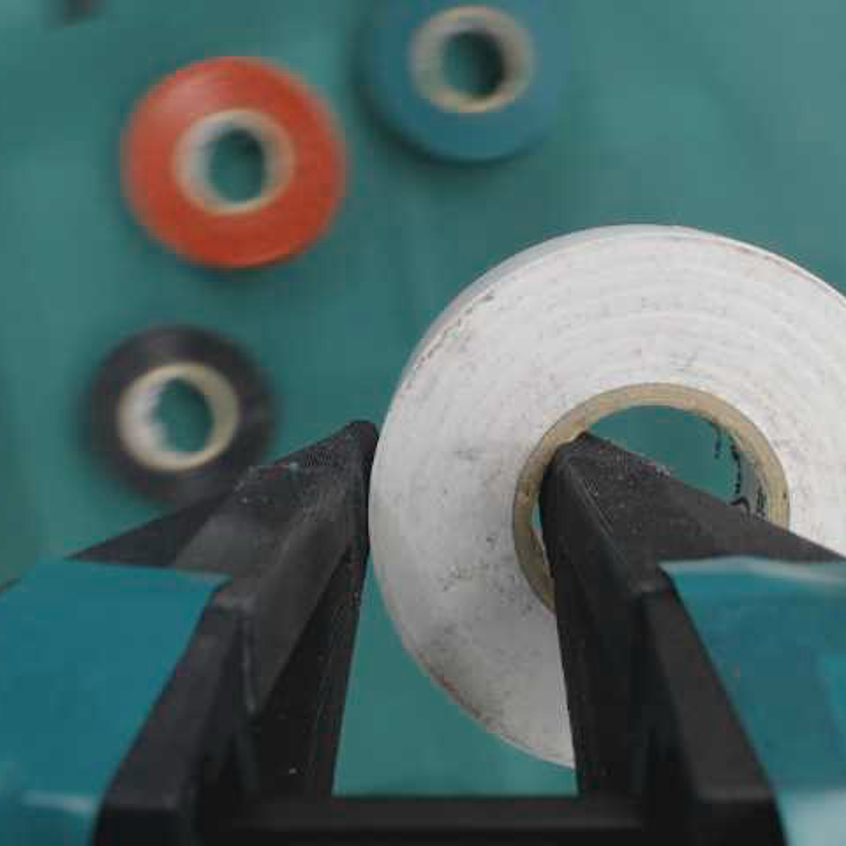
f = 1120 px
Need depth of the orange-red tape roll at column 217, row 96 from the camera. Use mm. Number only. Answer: 406
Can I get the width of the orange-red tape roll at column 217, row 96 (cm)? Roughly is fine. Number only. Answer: 8
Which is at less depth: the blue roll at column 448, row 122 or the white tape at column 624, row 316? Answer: white tape
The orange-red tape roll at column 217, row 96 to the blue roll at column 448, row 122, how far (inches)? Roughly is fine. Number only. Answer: 3
